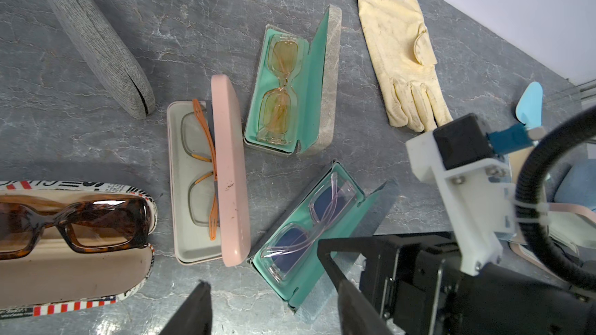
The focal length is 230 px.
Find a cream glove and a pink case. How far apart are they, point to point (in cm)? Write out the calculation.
Cream glove: pixel (400, 61), depth ≈ 38.7 cm
Pink case: pixel (227, 168), depth ≈ 19.7 cm
Gap across the image ≈ 30.4 cm
Depth gap = 38.7 - 19.7 = 19.0 cm
Straight-line distance = √(gap across the image² + depth gap²) = √(30.4² + 19.0²) = 35.8 cm
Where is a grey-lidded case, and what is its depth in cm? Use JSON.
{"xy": [328, 78], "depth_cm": 24.3}
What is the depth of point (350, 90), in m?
0.353
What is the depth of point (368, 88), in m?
0.364
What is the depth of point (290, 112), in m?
0.285
